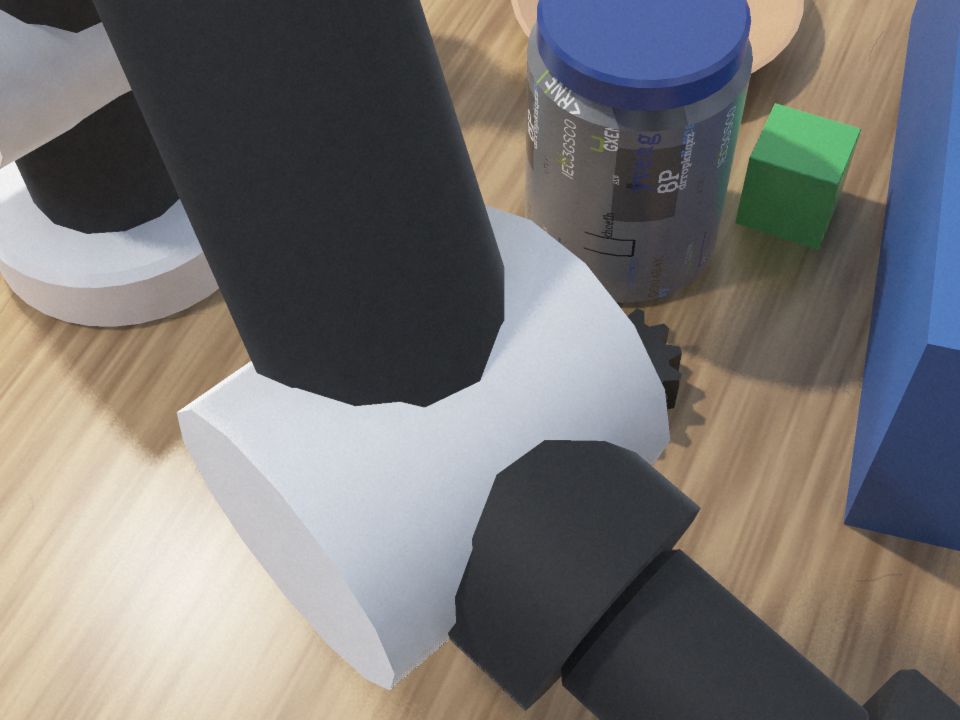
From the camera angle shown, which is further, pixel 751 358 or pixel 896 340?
pixel 751 358

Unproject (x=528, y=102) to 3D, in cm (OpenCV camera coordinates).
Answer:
(1.9, -10.1, 49.7)

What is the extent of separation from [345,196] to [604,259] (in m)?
0.250

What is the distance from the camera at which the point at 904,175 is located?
537 millimetres

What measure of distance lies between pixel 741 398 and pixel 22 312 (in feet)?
1.021

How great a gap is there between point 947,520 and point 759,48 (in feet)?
0.858

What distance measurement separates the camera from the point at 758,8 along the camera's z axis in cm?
64.2

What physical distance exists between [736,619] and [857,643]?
0.161 m

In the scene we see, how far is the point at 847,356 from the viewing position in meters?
0.533

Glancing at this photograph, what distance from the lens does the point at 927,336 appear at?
393mm

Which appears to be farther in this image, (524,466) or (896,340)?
(896,340)

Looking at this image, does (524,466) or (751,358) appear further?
(751,358)

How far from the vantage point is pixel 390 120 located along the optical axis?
28.6 centimetres

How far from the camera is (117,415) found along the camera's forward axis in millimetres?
524

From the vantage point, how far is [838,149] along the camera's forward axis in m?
0.542

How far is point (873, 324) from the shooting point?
53.1 centimetres

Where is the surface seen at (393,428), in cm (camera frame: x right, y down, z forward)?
(-2.1, 1.7, 31.0)
